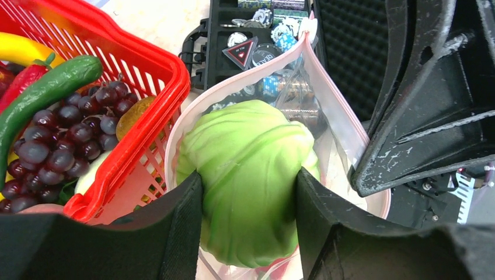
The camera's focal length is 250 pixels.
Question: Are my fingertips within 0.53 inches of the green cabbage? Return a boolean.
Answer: false

